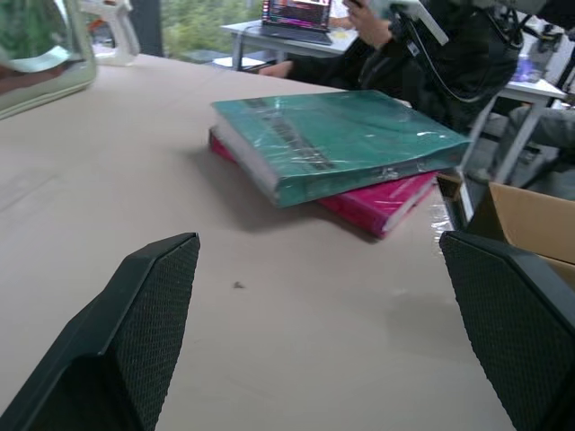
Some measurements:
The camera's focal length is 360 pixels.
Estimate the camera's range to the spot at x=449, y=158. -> 0.353 metres.
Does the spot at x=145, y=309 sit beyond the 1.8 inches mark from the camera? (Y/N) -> Y.
